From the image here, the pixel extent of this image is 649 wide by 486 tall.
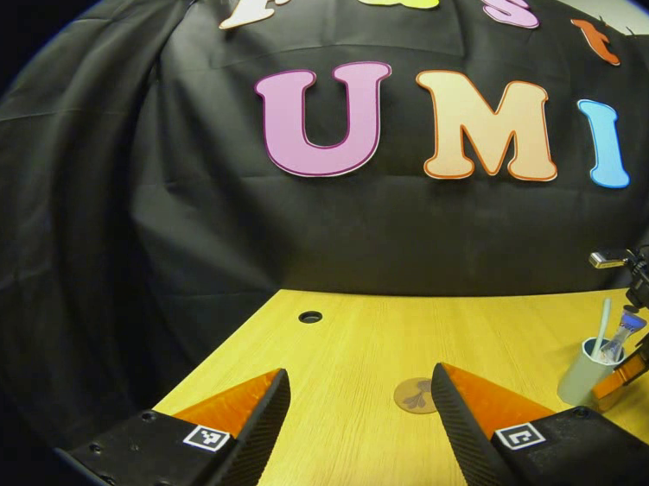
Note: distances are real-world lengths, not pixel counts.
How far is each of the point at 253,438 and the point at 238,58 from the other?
847 millimetres

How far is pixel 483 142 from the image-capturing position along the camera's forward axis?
0.520 m

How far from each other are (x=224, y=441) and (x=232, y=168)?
27.08 inches

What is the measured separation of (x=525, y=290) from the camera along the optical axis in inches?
23.47

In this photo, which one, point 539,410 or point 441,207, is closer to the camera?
point 539,410

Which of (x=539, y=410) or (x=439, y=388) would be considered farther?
(x=439, y=388)

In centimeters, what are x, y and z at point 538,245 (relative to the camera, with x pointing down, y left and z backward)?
(0.4, -54.2, -55.1)

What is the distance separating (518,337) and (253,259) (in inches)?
26.26

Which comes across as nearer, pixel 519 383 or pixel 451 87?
pixel 519 383

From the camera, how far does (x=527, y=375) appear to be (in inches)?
11.99

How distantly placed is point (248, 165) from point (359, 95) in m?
0.324

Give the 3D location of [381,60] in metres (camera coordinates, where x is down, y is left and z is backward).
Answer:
(-0.492, -0.115, -0.511)

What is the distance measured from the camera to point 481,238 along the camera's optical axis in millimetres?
583

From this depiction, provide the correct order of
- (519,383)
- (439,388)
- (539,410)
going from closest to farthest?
(539,410) < (439,388) < (519,383)

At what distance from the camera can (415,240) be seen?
2.051 ft

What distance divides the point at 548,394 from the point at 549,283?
46.2 centimetres

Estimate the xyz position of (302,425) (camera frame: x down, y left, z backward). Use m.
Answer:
(0.267, 0.039, -0.287)

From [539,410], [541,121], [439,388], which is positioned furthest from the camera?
[541,121]

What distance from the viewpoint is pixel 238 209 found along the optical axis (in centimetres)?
68.7

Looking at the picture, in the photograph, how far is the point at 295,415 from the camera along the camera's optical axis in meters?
0.305

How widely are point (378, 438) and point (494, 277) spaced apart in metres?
0.544

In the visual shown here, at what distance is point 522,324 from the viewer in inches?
18.00

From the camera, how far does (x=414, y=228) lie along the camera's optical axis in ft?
2.022
